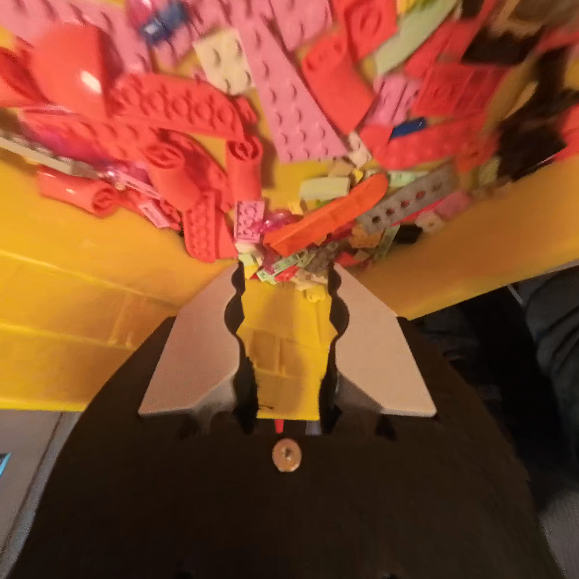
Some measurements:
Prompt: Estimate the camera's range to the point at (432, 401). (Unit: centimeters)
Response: About 6.4 cm

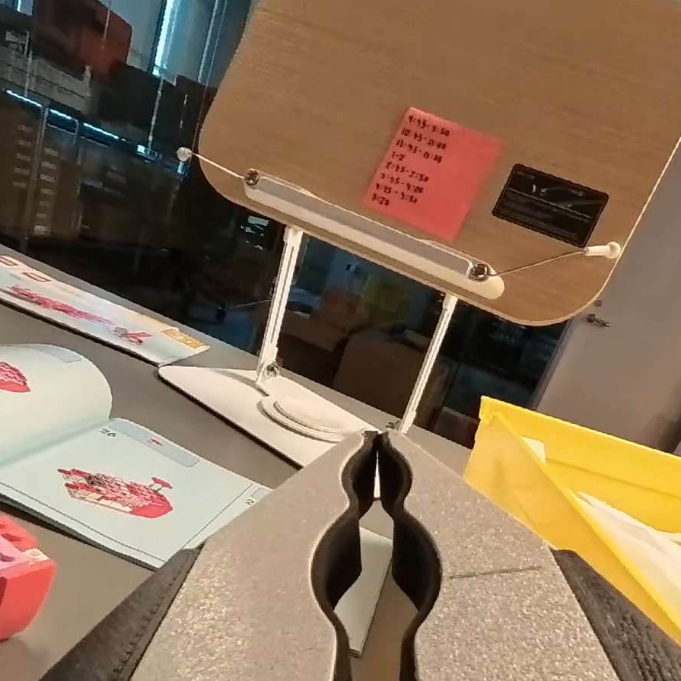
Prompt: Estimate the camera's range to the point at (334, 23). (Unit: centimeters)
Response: About 54.3 cm

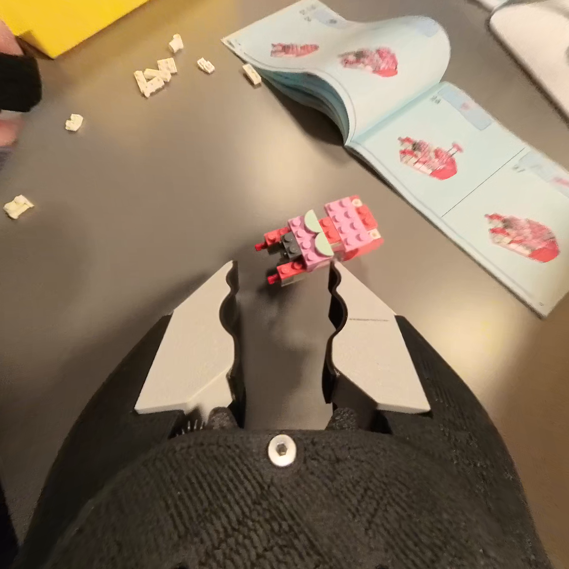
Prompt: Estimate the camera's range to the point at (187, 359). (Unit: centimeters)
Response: About 7.5 cm

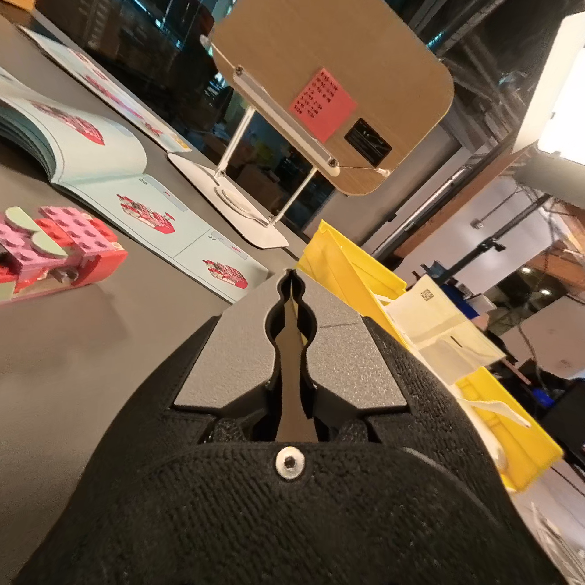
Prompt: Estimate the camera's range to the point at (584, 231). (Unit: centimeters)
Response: About 393.9 cm

